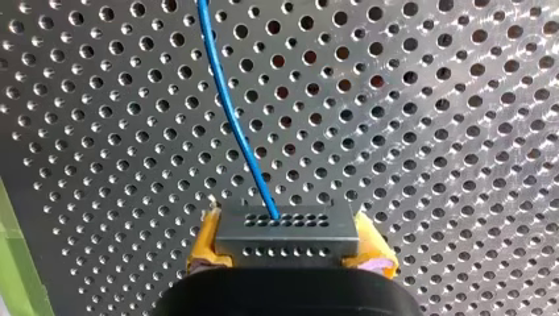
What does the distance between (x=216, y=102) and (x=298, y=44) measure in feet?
0.214

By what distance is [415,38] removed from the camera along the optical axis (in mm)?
239

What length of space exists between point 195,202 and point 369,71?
154mm

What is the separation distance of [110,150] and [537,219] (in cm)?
30.8

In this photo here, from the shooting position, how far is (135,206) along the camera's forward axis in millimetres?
300

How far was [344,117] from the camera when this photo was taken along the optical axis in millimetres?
266

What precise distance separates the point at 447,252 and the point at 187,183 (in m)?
0.201

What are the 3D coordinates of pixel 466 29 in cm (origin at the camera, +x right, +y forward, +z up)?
(10.9, 23.4, 8.2)

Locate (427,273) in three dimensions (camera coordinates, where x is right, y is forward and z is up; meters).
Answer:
(0.114, 0.309, -0.081)

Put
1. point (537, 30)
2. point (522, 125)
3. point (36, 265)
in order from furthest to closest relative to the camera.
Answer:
point (36, 265), point (522, 125), point (537, 30)

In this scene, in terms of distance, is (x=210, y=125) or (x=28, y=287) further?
(x=28, y=287)

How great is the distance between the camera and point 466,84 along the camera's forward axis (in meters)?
0.248

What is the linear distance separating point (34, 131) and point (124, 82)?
0.077m

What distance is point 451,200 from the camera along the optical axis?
284 mm

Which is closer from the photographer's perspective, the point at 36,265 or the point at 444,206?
the point at 444,206

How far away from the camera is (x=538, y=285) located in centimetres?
30.7

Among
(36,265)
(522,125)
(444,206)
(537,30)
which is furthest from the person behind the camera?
(36,265)

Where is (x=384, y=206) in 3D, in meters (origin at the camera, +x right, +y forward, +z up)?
(0.074, 0.287, -0.027)

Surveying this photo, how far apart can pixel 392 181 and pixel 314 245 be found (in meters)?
0.184

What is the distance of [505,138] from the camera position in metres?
0.261

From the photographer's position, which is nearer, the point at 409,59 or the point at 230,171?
the point at 409,59

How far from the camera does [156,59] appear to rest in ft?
0.830

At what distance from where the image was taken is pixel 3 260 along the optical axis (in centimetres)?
33.1
